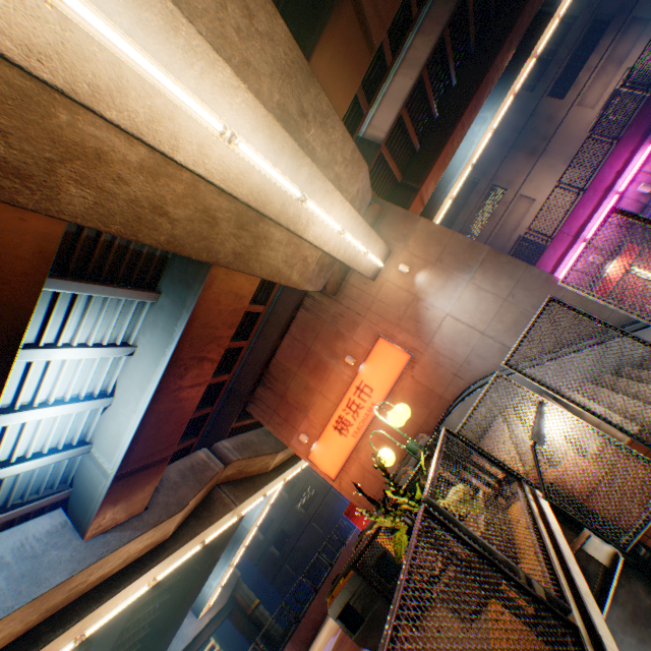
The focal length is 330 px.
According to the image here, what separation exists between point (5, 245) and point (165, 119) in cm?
307

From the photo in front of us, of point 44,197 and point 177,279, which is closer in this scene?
point 44,197

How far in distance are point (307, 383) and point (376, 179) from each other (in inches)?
423

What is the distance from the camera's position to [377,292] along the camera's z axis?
14.4 m

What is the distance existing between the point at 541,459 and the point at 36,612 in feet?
41.8

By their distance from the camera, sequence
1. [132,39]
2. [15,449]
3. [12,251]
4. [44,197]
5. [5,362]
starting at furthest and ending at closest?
[15,449] > [5,362] > [12,251] > [44,197] > [132,39]

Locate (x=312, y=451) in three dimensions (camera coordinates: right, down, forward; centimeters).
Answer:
(-59, 586, 1518)

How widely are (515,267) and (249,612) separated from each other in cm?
3963

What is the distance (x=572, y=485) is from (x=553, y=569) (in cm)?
247

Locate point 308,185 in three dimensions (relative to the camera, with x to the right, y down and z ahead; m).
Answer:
(-0.38, -3.14, 7.32)

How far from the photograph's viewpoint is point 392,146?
635 inches

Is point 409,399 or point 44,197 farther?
point 409,399

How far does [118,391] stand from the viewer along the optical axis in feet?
31.5

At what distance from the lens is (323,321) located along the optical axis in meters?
15.4

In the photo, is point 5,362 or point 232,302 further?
point 232,302

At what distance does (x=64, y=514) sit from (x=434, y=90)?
23.1 metres

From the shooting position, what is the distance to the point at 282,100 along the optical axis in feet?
20.7

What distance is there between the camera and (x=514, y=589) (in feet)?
7.36

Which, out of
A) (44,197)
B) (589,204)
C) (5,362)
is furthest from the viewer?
(589,204)

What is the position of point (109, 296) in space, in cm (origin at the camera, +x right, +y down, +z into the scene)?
(-520, -70, 784)

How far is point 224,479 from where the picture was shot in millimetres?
16625

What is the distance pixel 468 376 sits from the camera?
42.1ft

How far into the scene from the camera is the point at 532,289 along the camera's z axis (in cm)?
1208
